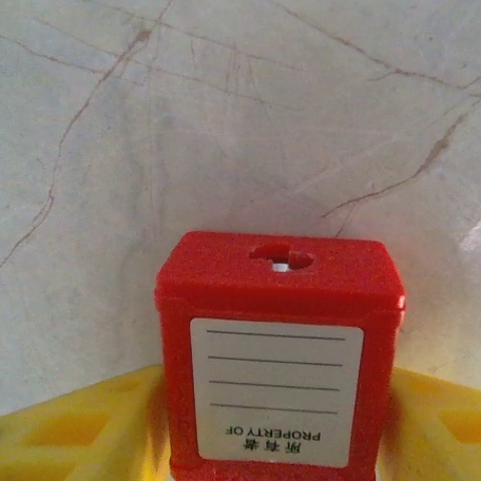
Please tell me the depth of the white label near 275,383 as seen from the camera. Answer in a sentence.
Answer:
It's 68 mm away.
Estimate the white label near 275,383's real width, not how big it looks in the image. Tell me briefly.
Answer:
27 mm or so.
